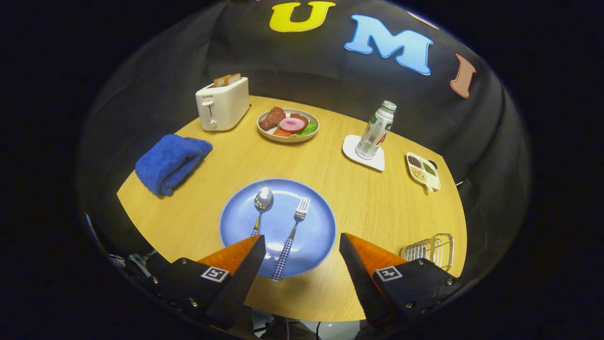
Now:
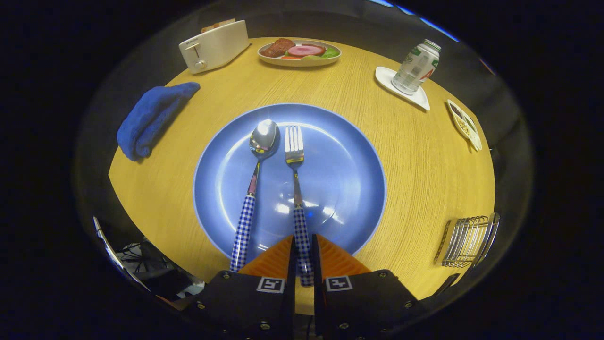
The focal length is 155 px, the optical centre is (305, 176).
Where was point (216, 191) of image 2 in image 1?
[232, 229]
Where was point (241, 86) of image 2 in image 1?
[245, 156]
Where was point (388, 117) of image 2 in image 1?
[346, 183]
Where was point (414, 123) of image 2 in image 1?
[368, 184]
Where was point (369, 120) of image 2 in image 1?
[332, 186]
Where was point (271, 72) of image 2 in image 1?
[266, 145]
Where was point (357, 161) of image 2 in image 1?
[320, 215]
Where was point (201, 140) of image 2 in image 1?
[218, 195]
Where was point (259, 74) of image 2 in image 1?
[258, 146]
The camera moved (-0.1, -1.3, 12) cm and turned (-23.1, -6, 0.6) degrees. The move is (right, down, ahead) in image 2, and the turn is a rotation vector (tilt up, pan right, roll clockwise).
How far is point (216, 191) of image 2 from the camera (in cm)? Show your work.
Same point in image 1: (232, 229)
Lens distortion: too large to triangulate
Depth ~ 15.3 cm
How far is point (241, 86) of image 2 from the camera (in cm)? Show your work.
Same point in image 1: (245, 156)
Lens distortion: too large to triangulate
Depth ~ 22.6 cm
